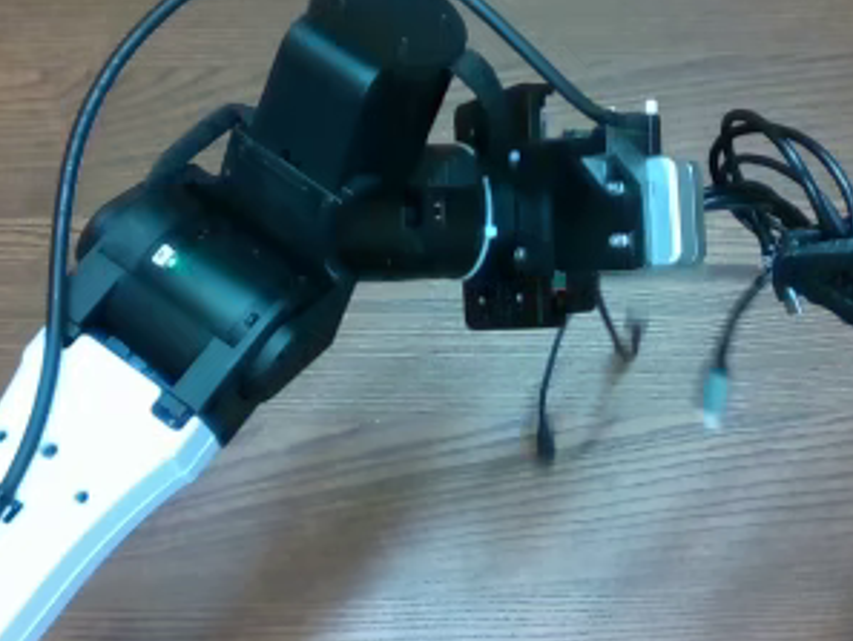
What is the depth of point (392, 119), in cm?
45.7
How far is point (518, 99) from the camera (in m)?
0.541
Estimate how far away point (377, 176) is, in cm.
47.5
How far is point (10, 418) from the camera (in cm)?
42.5
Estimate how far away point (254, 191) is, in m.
0.473
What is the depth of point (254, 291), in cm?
43.8
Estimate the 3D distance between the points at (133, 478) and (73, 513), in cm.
2.1
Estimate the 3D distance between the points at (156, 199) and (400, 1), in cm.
11.1
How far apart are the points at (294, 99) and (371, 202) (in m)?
0.071
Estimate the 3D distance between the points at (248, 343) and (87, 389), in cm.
5.4
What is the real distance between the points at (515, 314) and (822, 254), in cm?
12.6
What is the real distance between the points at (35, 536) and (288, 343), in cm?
10.1
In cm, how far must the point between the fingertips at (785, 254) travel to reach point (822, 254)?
1.8
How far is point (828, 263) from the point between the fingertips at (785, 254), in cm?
1.9
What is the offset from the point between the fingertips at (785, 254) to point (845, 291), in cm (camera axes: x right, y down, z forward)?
2.4, 1.5, -0.3
